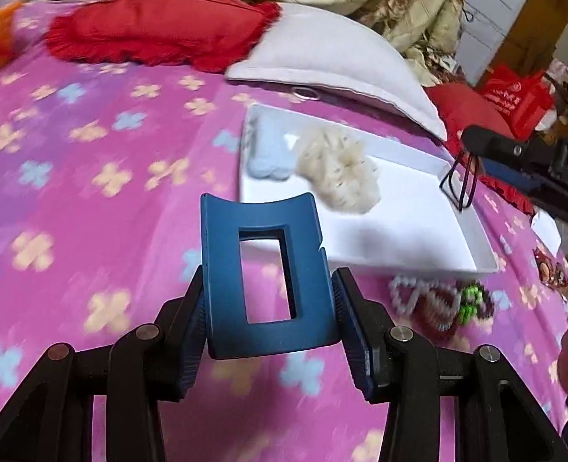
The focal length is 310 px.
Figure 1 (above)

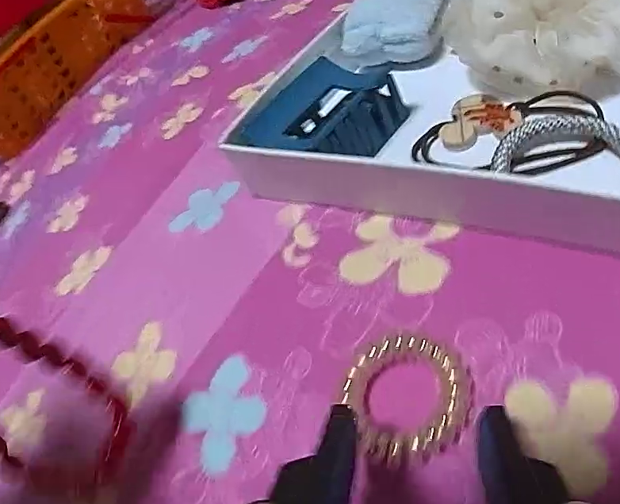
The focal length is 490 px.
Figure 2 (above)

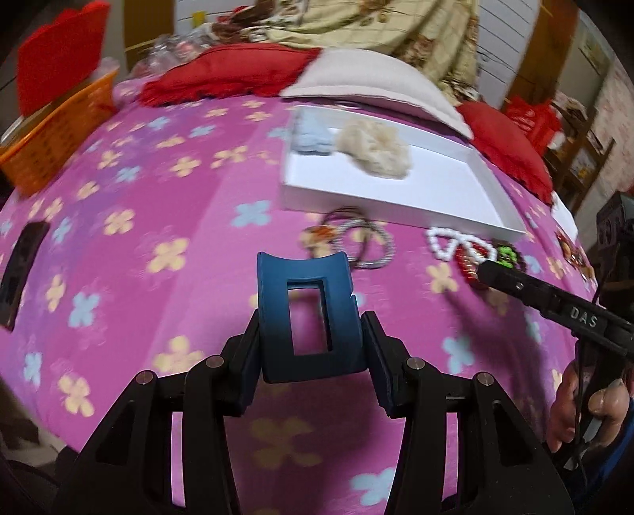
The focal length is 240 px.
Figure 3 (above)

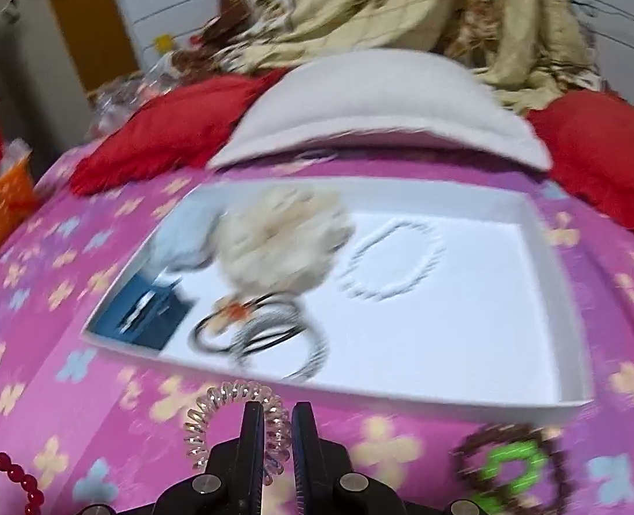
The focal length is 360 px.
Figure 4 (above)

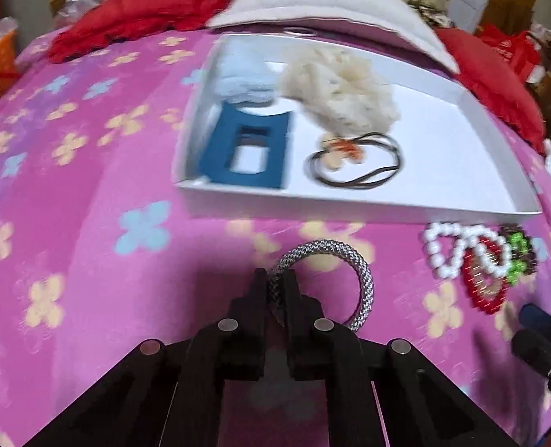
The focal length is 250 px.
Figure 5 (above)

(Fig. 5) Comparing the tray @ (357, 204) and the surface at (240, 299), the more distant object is the tray @ (357, 204).
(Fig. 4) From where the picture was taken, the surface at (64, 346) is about 25.6 cm away.
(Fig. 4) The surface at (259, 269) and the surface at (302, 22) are 86.5 cm apart.
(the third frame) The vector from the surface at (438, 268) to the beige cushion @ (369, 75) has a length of 41.3 cm.
